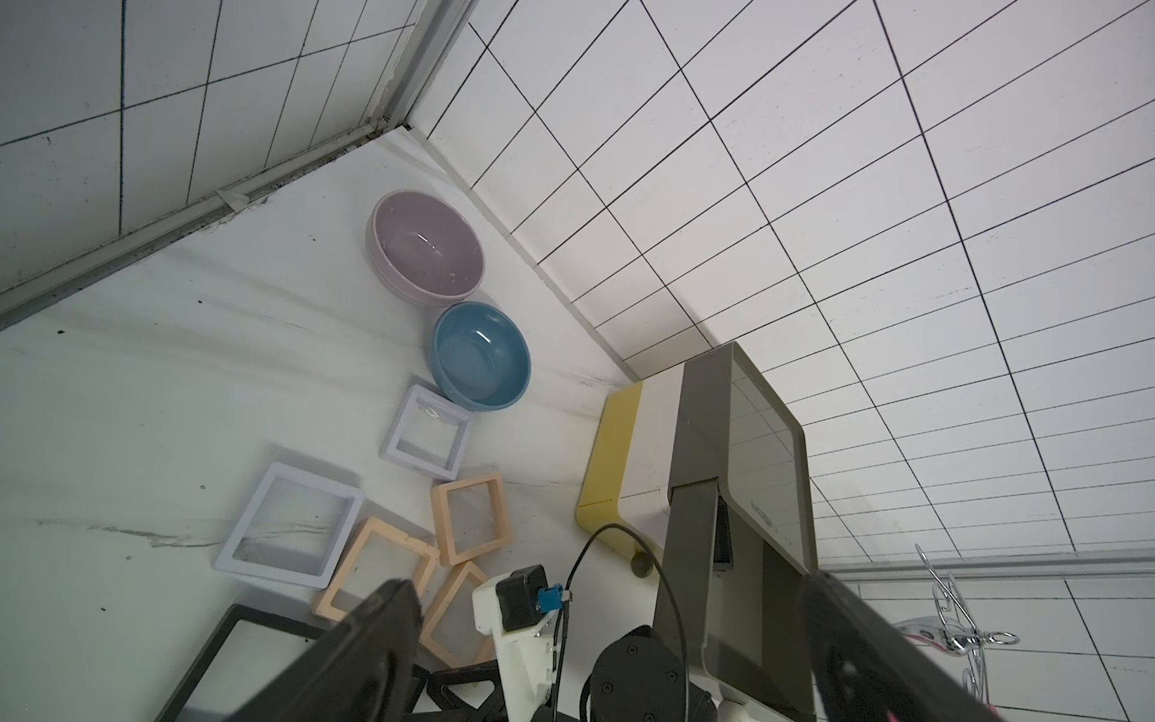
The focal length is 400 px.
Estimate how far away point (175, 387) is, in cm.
29.0
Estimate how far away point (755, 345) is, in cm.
62.0
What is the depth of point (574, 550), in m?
0.504
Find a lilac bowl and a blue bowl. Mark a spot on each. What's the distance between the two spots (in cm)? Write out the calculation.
Lilac bowl: pixel (427, 257), depth ≈ 45.7 cm
Blue bowl: pixel (479, 352), depth ≈ 48.5 cm
Difference in the image plane ≈ 11.2 cm
Depth difference = 48.5 - 45.7 = 2.8 cm
Distance = √(difference in the image plane² + depth difference²) = √(11.2² + 2.8²) = 11.5 cm
